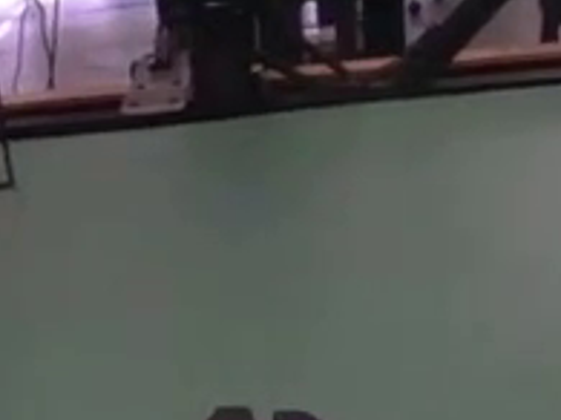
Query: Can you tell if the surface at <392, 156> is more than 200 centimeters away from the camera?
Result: No.
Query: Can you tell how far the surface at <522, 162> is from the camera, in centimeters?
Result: Around 65.2 centimeters.
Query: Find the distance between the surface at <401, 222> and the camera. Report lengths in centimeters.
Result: It's 57.3 centimeters away.
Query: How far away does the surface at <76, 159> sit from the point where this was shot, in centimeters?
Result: 72.4 centimeters.
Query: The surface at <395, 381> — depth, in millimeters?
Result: I'd say 412 millimeters.
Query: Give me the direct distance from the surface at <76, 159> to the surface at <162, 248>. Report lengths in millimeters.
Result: The distance is about 197 millimeters.
